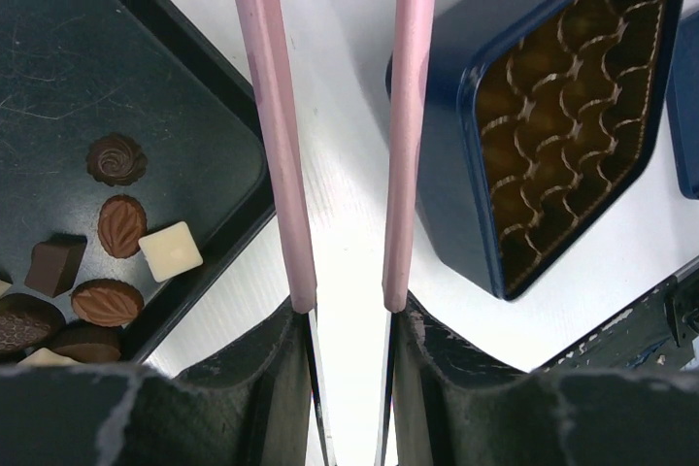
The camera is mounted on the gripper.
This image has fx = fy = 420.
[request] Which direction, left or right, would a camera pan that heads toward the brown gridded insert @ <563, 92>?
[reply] right
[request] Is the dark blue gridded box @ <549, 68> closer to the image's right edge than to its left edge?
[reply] yes
